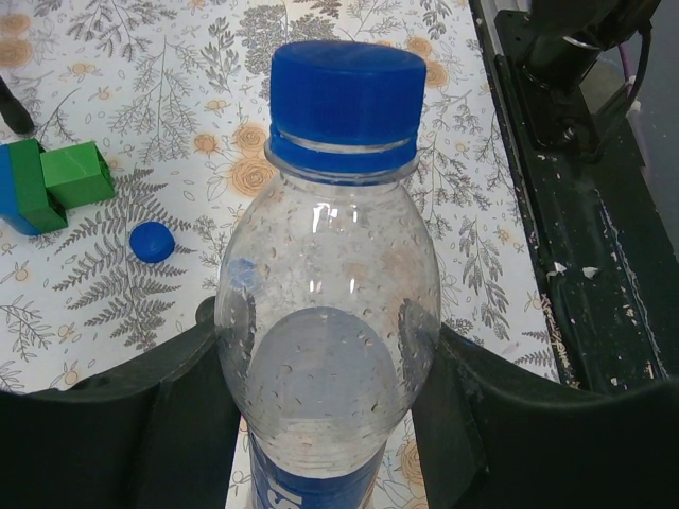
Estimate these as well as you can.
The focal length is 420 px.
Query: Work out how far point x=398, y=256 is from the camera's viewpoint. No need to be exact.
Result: 89 mm
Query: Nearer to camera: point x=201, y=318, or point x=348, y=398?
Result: Point x=348, y=398
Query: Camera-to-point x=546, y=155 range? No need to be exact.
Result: 408 mm
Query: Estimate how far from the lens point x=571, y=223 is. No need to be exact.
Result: 377 mm
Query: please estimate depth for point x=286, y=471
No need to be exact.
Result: 110 mm
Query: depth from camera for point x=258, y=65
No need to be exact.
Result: 410 mm
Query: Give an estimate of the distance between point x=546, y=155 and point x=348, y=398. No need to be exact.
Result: 401 mm
